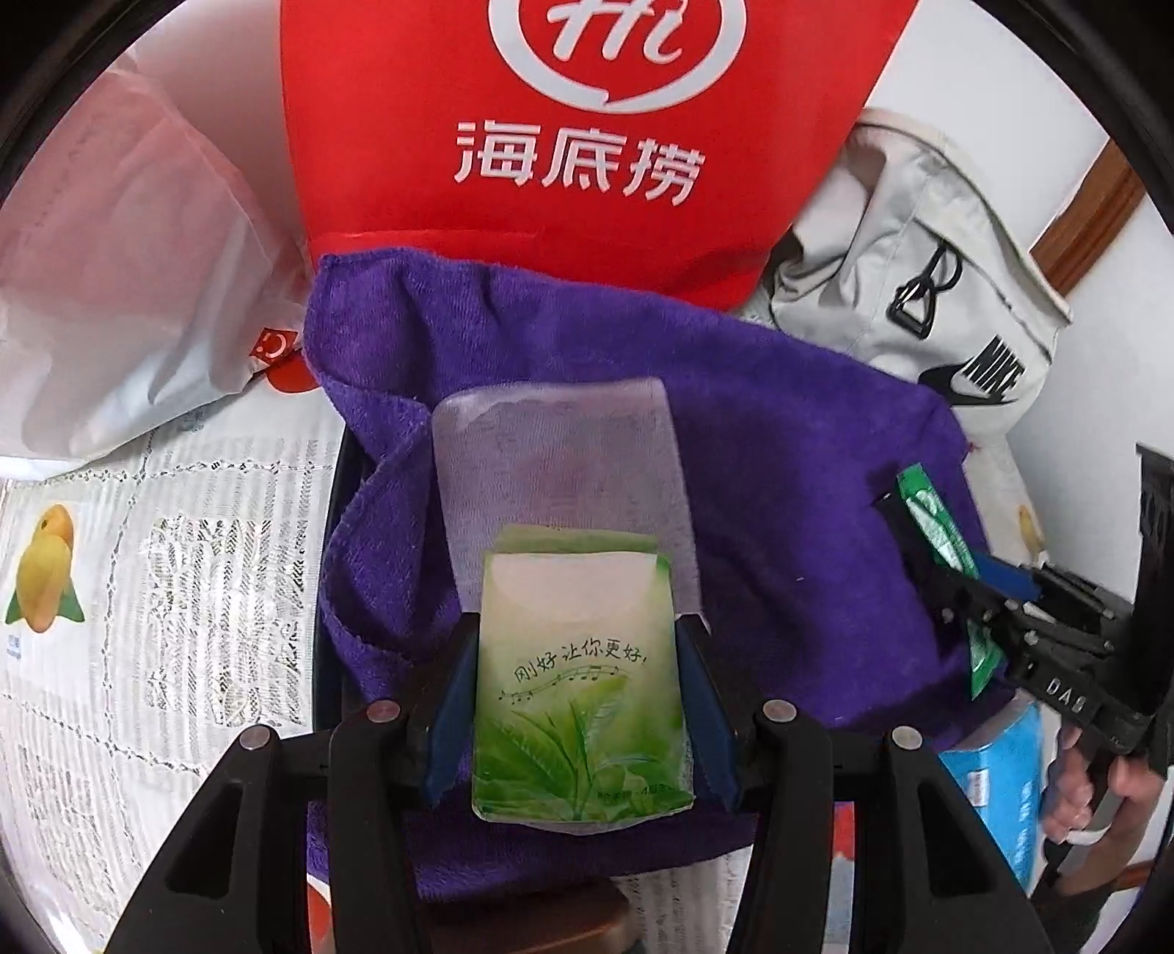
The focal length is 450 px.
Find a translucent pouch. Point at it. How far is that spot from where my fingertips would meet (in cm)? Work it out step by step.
Where the fingertips would meet: at (578, 627), depth: about 13.1 cm
Translucent pouch: at (559, 470), depth: about 15.9 cm
Forward = object depth - fingertip depth = 15.9 - 13.1 = 2.8 cm
Right of the fingertips: about -0.7 cm
Down from the fingertips: about -4.9 cm
Total distance = sqrt(forward^2 + right^2 + down^2) = sqrt(2.8^2 + (-0.7)^2 + (-4.9)^2) = 5.7 cm
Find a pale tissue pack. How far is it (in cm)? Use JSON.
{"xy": [581, 684], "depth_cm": 10.1}
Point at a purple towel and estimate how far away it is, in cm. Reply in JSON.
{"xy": [770, 477], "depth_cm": 19.9}
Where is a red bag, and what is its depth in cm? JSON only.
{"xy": [588, 147], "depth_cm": 12.8}
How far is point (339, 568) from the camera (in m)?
0.109
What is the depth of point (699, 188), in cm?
14.9
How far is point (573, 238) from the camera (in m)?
0.167
